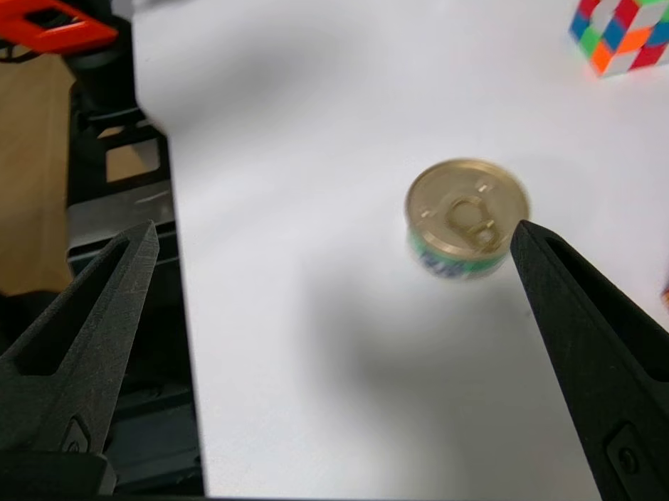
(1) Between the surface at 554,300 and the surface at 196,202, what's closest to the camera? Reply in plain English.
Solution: That would be the surface at 554,300.
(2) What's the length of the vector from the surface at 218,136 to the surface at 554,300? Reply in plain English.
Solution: They're about 0.307 m apart.
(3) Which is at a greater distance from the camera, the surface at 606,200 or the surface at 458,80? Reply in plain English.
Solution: The surface at 458,80 lies farther out.
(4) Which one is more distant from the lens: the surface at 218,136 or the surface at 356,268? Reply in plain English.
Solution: It's the surface at 218,136.
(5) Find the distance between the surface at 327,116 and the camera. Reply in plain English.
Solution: Estimated at 0.366 m.
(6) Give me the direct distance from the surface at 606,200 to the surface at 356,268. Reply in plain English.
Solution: Best guess: 0.167 m.
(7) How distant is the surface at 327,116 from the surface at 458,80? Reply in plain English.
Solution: Just about 0.105 m.
